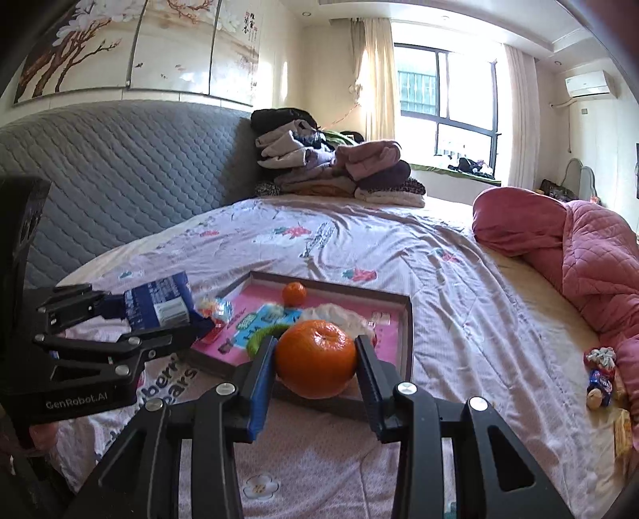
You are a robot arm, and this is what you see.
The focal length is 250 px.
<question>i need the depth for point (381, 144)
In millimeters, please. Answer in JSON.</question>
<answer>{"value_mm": 1129}</answer>
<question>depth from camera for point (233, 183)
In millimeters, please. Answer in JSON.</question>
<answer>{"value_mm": 1213}</answer>
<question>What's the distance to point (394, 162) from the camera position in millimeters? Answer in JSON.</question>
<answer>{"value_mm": 1128}</answer>
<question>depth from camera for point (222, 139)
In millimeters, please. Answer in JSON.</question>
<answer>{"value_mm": 1095}</answer>
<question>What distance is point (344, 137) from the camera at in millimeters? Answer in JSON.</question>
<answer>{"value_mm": 1777}</answer>
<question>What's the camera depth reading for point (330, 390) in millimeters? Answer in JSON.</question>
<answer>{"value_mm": 96}</answer>
